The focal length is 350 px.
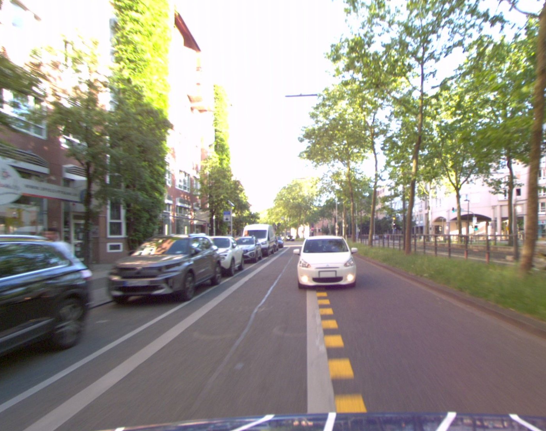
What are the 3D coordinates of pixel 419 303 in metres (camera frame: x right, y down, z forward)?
(3.32, 1.98, 7.43)

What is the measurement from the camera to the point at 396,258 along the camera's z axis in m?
14.5

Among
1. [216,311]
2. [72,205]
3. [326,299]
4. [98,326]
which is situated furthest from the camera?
[72,205]

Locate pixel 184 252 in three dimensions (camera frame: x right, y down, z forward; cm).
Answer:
(-245, 110, 1084)

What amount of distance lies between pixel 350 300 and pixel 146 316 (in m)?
4.57

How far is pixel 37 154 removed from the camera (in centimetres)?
1792

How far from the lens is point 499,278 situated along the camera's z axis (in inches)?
297

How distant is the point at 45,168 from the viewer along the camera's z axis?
718 inches

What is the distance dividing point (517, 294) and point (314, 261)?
5.04 meters

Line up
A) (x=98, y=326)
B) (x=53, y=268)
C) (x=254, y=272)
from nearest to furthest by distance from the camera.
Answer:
1. (x=53, y=268)
2. (x=98, y=326)
3. (x=254, y=272)

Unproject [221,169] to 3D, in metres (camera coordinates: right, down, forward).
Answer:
(-4.72, -4.45, 36.75)

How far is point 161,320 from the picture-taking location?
24.9ft

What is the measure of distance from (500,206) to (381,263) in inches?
2203

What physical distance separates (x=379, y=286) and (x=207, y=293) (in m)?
5.16

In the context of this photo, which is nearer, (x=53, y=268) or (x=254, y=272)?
(x=53, y=268)

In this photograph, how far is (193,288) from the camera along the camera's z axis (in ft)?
31.0

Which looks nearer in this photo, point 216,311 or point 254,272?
point 216,311

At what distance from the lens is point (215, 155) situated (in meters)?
37.0

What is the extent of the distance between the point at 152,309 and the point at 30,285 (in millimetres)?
3939

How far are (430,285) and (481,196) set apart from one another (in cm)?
6421

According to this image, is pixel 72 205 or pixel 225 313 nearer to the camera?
pixel 225 313

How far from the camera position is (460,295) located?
734cm

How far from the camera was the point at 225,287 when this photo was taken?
1175cm
